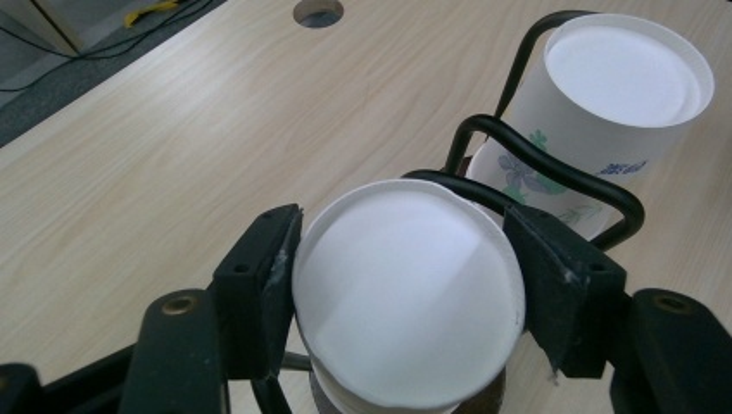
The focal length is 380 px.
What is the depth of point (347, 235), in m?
0.088
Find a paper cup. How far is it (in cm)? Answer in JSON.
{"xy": [408, 285], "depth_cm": 8.2}
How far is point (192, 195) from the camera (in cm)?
26.9
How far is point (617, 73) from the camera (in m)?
0.126
